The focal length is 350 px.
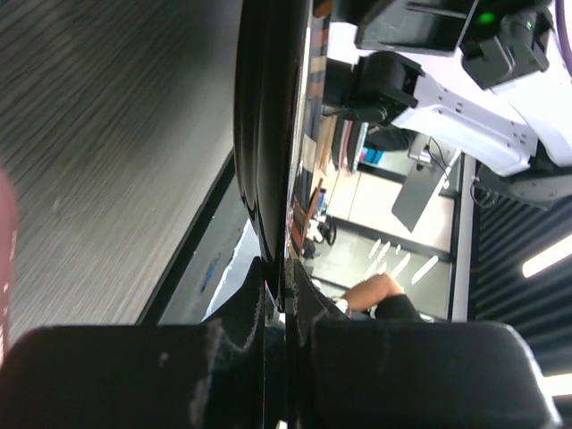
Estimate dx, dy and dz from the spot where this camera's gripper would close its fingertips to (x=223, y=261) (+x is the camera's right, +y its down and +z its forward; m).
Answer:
(-0.067, 0.032, 0.242)

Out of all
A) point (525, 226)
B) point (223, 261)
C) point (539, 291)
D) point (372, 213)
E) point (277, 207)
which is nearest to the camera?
point (277, 207)

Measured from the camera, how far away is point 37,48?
0.102m

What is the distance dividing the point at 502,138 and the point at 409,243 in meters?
4.453

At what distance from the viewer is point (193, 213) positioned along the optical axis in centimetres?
26.3

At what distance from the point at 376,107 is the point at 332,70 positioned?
0.079m

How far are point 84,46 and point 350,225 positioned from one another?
4.732m

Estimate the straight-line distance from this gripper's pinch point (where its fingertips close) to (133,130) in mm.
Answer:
89

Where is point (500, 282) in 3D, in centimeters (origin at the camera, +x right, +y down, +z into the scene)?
(213.3, 66.2, 346.4)

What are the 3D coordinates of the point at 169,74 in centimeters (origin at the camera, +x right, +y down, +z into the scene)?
(-5.9, -7.1, 17.4)

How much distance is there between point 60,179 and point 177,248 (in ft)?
0.445

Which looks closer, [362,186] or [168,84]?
[168,84]

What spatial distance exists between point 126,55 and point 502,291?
4014 millimetres

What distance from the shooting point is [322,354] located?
3.3cm

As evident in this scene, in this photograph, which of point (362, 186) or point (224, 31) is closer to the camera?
point (224, 31)

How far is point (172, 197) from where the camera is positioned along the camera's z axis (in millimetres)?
219

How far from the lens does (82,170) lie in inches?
5.31

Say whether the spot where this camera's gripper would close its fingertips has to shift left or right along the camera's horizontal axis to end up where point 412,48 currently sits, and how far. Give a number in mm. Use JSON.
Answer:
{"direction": "right", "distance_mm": 83}

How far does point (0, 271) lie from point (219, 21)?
0.175 m

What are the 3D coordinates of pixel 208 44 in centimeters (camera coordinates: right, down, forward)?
(-4.6, -10.1, 20.5)

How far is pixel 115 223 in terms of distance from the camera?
0.168 m

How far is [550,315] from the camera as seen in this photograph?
9.153ft

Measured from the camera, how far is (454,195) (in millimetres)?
4791

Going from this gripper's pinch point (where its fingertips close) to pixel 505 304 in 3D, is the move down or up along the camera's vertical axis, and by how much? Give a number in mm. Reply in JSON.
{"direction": "down", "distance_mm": 826}

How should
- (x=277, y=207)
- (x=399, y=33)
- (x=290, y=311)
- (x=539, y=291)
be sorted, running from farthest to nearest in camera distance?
(x=539, y=291), (x=399, y=33), (x=277, y=207), (x=290, y=311)

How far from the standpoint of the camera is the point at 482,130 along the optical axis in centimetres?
46.5

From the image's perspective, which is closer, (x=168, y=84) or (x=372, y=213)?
(x=168, y=84)
